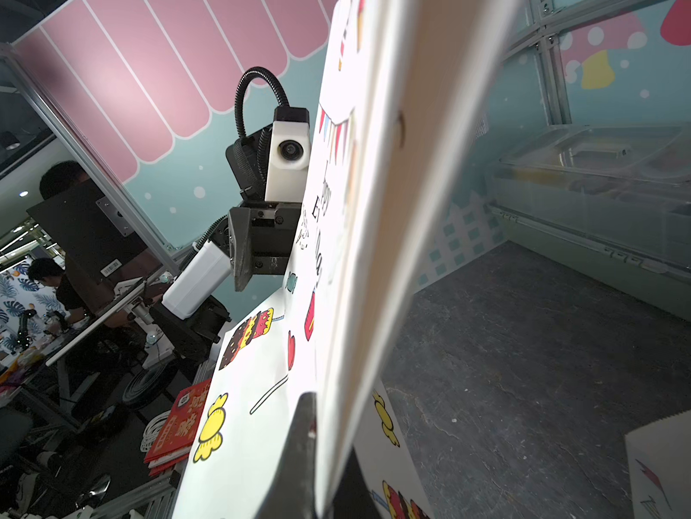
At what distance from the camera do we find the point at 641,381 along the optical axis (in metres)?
0.47

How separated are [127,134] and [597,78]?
103.2 cm

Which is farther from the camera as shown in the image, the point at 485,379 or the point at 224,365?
the point at 485,379

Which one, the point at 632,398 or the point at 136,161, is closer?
the point at 632,398

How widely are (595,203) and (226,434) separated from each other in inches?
25.01

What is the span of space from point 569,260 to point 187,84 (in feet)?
2.94

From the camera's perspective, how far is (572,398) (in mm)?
491

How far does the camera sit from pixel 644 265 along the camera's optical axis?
1.602 feet

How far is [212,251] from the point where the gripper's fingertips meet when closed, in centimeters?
35.2

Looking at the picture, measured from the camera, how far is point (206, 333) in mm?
487

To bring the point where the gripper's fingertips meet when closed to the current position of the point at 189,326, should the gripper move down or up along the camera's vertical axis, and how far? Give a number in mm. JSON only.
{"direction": "down", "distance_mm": 57}

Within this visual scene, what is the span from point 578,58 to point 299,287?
0.83 meters

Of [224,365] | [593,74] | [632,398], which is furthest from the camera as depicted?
[593,74]

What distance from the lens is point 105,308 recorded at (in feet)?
2.50

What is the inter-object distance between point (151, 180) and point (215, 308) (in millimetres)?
376

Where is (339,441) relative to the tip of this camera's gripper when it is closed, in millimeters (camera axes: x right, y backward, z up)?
(7, 23, 6)

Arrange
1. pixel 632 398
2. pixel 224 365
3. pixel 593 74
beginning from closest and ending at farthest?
pixel 224 365 < pixel 632 398 < pixel 593 74

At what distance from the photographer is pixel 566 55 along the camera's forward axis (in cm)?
68.3

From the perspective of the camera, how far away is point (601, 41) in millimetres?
610

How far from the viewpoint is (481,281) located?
29.98 inches

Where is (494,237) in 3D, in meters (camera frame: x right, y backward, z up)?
(0.424, -0.879, 0.061)

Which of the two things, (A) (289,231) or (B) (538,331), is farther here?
(B) (538,331)

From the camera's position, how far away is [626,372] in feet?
1.60

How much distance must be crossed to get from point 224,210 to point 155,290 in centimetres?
37.1

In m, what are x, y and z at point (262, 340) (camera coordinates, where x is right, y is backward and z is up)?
(-0.056, -0.191, -0.050)

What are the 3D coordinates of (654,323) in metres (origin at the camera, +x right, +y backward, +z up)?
(0.496, -0.524, -0.096)

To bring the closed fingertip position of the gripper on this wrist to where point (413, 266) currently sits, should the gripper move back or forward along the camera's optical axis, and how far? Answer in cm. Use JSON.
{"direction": "back", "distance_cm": 2.9}
